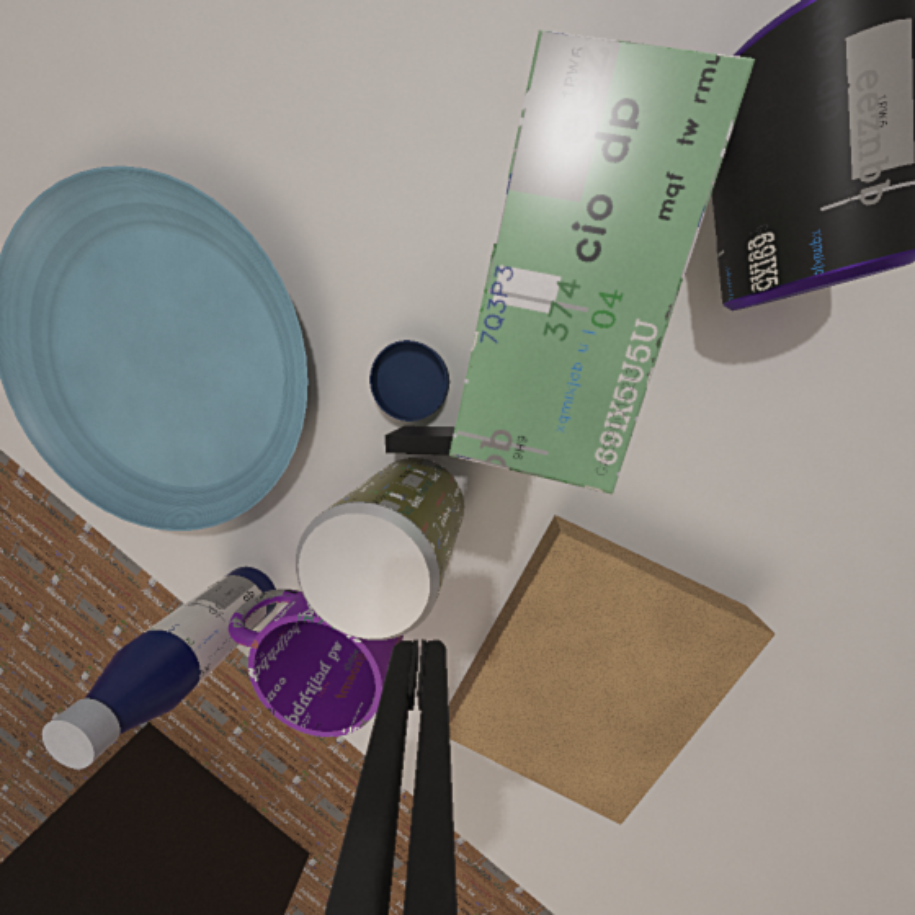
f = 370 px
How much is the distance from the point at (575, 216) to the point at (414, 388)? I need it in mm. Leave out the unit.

196

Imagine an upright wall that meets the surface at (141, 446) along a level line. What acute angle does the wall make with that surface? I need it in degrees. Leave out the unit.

90

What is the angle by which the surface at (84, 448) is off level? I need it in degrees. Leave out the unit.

30

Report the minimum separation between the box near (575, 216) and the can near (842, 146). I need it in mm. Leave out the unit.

69

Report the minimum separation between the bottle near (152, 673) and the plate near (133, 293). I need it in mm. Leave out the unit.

45

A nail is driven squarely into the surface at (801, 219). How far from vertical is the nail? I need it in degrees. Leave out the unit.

38

